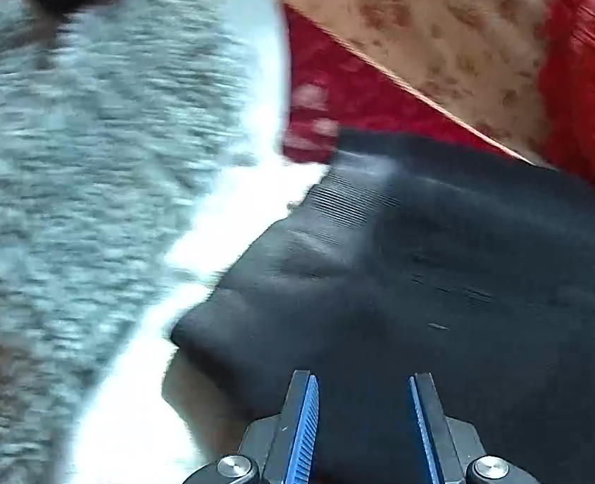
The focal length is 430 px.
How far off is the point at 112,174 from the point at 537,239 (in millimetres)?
250

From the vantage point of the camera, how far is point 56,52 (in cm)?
18.4

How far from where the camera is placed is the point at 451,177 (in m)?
0.285

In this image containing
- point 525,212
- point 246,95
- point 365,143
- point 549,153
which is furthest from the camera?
point 549,153

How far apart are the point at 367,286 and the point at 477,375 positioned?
0.228 feet

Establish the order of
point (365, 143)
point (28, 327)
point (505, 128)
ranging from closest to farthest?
point (28, 327)
point (365, 143)
point (505, 128)

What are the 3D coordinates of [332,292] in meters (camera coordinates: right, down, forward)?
(0.017, 0.024, 0.209)

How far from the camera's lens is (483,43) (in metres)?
0.419

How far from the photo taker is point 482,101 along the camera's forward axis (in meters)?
0.439

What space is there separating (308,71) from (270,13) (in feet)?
0.208

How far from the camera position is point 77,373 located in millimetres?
181

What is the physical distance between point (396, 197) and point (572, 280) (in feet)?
0.389

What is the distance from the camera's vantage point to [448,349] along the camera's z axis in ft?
0.613

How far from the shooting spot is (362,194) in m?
0.266

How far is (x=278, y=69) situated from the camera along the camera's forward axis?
322 mm

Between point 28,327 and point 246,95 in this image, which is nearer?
point 28,327

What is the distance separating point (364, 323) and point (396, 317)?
1.6 centimetres

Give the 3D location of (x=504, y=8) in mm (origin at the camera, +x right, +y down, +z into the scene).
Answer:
(219, -270, 397)

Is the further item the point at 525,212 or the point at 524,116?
the point at 524,116

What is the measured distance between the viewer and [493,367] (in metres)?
0.178

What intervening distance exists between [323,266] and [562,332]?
0.127 metres

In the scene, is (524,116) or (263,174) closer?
(263,174)

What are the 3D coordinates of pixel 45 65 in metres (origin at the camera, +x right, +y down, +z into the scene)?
(-0.130, -0.090, 0.180)
